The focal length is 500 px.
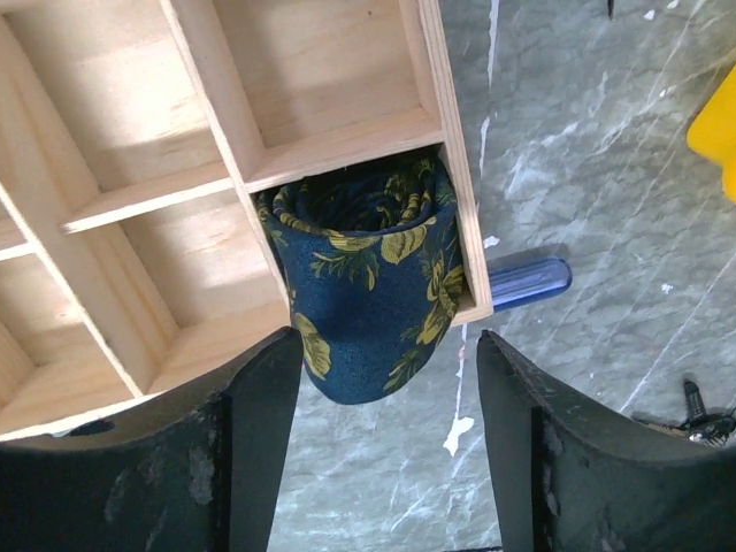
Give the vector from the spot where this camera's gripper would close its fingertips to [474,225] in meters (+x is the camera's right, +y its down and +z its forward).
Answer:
(0.035, -0.037, 0.038)

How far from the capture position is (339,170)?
0.186m

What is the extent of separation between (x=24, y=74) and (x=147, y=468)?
0.199 meters

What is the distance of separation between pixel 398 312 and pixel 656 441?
0.094m

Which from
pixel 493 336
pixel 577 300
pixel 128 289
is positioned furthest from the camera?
pixel 577 300

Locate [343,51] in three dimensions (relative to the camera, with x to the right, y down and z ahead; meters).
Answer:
(-0.010, -0.093, 0.207)

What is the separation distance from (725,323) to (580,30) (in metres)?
0.202

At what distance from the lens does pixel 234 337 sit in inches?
9.44

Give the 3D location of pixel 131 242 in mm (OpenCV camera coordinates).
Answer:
(-110, -16, 241)

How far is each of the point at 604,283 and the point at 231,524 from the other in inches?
9.39

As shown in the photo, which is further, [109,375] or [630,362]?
[630,362]

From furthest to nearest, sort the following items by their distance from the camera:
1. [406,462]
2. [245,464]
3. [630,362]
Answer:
[406,462]
[630,362]
[245,464]

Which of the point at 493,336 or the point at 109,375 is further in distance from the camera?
the point at 109,375

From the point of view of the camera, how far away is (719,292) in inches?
10.79

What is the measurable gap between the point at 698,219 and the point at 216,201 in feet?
0.810

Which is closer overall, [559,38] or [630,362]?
[559,38]

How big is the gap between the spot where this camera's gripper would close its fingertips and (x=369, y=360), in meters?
0.014

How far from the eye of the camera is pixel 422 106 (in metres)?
0.211

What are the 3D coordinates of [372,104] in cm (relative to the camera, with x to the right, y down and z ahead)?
(0.2, -7.5, 21.7)

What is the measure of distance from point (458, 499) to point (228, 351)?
20.9cm

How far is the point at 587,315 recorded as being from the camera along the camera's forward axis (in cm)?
27.6

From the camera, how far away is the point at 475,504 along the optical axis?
34.6 cm

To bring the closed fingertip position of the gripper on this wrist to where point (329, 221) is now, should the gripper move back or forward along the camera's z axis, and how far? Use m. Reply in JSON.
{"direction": "forward", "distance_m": 0.030}

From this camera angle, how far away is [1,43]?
0.192 metres

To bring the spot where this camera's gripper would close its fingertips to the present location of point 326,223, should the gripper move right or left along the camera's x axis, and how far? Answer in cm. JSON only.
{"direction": "left", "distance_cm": 2.1}

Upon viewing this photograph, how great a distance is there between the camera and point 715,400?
31.5 cm

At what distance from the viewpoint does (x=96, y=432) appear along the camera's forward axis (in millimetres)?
74
